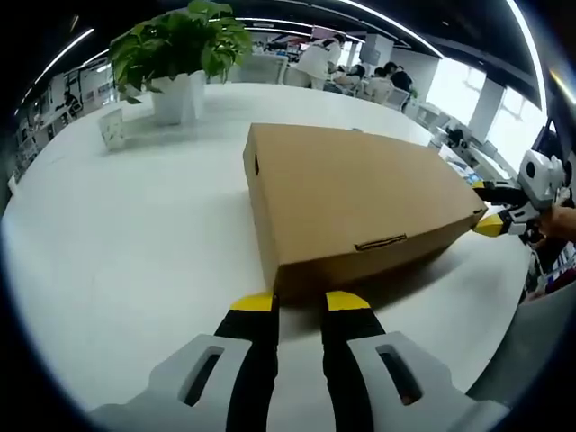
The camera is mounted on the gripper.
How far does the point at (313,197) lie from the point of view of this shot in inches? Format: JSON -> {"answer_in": 5}
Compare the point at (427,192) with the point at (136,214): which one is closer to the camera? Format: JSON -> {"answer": "point at (427,192)"}
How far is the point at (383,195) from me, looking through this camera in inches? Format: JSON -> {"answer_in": 5}
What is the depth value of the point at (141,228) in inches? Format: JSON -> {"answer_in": 7}
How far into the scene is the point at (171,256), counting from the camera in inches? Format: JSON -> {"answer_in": 6}
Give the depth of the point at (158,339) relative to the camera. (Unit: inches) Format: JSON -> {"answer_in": 4}
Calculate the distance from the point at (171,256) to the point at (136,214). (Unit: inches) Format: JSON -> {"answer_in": 4}
